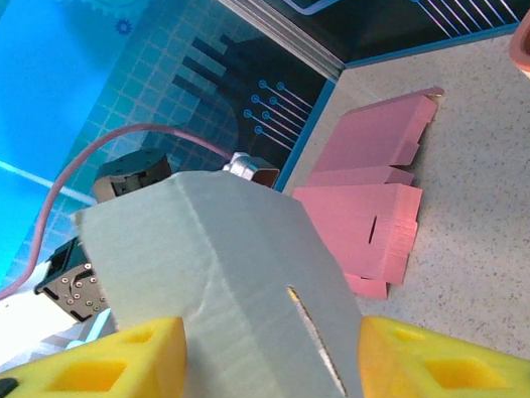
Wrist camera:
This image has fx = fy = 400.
(1) How far do I shift left or right to line up with the box at (214, 266)? (in metres) Answer in JSON. Count right as positive.
Solution: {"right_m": -0.015}
(2) Along the tool's pointing axis, how far past the tip is the box at (214, 266)? (in metres) Answer in JSON.
Solution: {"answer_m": 0.014}
(3) Please report the up or down distance, in the wrist camera image, between the gripper's pointing line and the box at (214, 266). (in metres) Answer in JSON. Positive means up.
Solution: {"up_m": 0.010}
